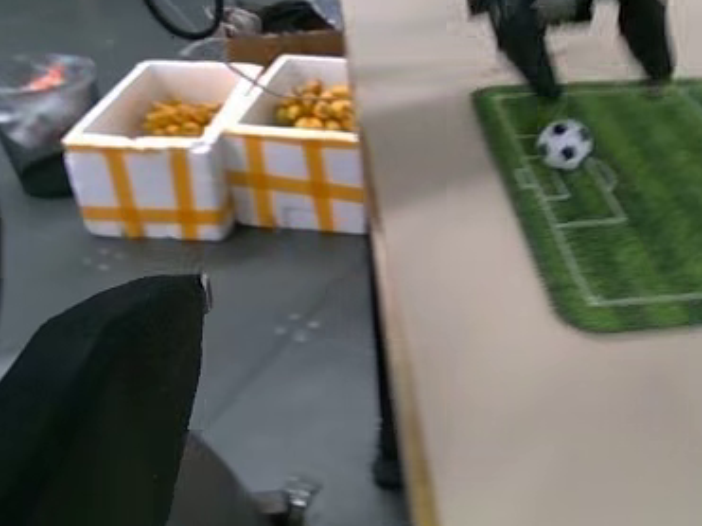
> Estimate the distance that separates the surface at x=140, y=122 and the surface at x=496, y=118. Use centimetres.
About 142.8 centimeters.
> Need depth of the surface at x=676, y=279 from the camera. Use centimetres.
About 25.6 centimeters.
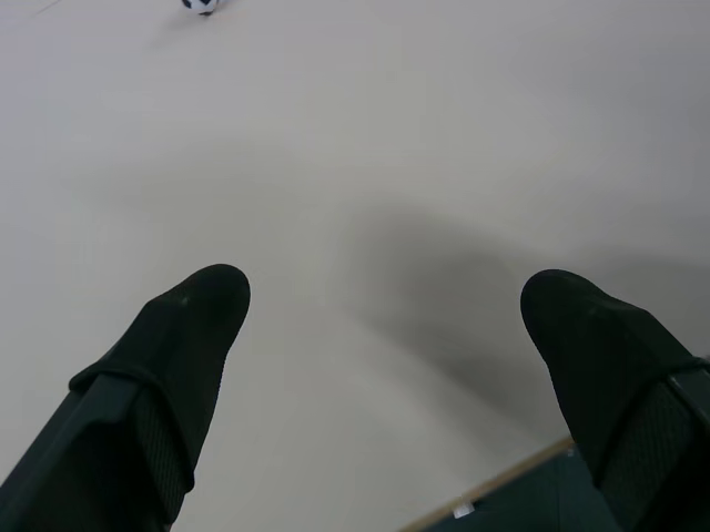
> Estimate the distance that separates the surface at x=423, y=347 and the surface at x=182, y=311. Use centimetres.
About 6.7 centimeters.
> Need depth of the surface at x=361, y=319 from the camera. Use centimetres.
About 12.5 centimeters.
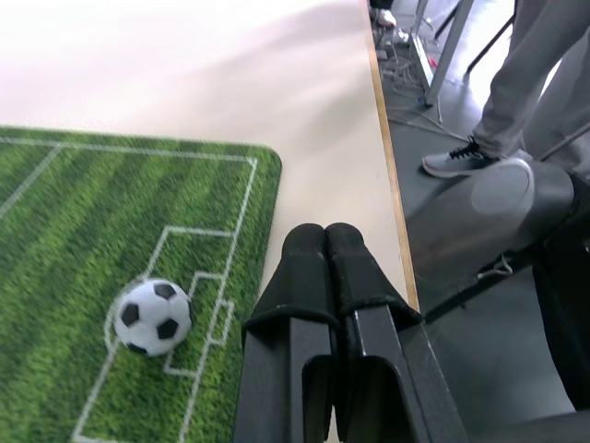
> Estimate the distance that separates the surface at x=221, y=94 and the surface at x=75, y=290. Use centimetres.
About 15.1 centimeters.
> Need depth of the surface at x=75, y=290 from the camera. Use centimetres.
About 13.8 centimeters.
